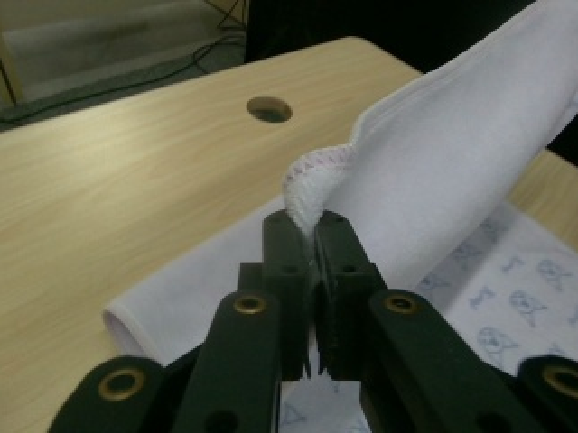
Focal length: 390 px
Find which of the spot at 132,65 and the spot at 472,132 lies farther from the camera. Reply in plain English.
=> The spot at 132,65, I'd say.
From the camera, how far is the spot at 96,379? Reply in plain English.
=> About 5.6 cm.
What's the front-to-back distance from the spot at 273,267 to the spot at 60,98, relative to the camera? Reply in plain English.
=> Just about 126.6 cm.
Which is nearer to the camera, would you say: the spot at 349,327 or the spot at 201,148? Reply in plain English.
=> The spot at 349,327 is nearer the lens.
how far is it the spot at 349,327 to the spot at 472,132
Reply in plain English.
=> 12.7 cm or so.
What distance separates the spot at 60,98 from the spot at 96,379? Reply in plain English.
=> approx 157.9 cm
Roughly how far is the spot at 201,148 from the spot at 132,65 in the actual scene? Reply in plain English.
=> I'd say 146.9 cm.
